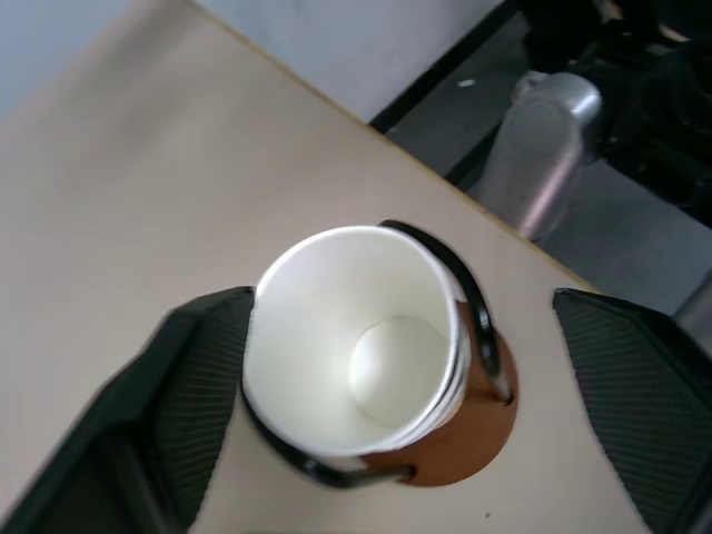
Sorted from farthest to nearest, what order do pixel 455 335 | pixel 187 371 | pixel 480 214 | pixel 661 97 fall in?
pixel 661 97 > pixel 480 214 > pixel 455 335 > pixel 187 371

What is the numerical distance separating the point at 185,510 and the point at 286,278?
109mm

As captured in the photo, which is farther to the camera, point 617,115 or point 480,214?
point 617,115

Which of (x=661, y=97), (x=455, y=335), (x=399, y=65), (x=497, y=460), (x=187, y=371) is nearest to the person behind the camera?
(x=187, y=371)

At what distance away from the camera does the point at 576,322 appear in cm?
9.4

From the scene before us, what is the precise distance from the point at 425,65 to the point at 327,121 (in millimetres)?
783

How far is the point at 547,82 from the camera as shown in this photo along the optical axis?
0.38m

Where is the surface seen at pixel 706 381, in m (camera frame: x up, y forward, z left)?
(-0.016, 0.062, -0.050)

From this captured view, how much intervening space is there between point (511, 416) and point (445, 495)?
0.05 m

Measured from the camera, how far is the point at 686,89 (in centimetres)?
32.3

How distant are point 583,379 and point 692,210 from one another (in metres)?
0.39

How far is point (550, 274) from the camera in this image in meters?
0.24

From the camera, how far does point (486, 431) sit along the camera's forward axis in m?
0.22

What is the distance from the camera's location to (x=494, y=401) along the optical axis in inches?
8.74

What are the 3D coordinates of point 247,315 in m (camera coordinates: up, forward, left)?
(-0.011, 0.099, 0.024)

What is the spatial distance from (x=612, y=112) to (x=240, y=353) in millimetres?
414

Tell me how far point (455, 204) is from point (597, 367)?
7.99 inches

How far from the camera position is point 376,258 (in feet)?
0.57

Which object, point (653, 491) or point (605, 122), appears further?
point (605, 122)

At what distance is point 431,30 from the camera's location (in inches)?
37.41

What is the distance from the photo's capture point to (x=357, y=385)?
234mm

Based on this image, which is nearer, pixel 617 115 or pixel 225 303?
pixel 225 303

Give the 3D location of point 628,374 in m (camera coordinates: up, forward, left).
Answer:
(-0.018, 0.076, -0.047)
